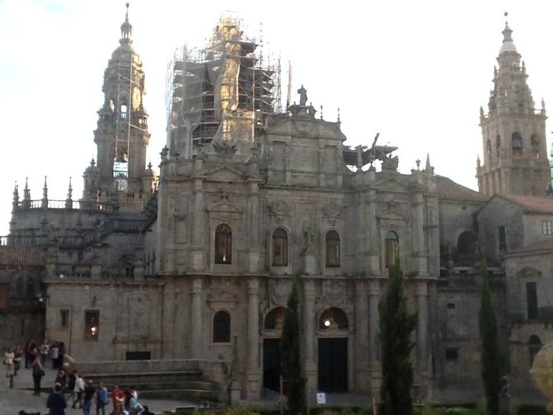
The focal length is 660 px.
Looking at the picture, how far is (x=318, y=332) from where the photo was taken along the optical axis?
39.1 metres

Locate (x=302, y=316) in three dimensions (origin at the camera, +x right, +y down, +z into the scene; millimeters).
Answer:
(1509, 6390, 39094)

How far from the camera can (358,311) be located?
39906 mm

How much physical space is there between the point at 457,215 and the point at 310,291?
552 inches

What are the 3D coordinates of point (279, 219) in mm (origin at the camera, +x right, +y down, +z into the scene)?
(155, 704, 39625)

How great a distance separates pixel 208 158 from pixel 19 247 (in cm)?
1355

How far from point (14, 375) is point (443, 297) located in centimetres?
2601

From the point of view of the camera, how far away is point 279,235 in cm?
3966

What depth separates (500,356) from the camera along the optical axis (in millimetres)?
30656

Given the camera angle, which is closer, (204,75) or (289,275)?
(289,275)

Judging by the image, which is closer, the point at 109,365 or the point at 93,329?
the point at 109,365

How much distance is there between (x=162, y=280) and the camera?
37094mm

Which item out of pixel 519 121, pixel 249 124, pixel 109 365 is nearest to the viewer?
pixel 109 365

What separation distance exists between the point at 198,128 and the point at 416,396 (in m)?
26.6

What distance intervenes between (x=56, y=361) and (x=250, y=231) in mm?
12877

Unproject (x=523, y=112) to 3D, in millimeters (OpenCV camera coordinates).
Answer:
(23549, -9040, 63375)

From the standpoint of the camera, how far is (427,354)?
3988 centimetres

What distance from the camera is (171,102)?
5481 centimetres

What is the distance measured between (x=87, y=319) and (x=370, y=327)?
16.2 metres

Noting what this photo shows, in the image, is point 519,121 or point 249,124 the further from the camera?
point 519,121

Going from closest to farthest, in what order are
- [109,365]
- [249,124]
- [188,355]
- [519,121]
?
[109,365], [188,355], [249,124], [519,121]

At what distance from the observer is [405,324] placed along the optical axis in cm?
2436

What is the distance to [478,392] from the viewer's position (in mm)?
39812
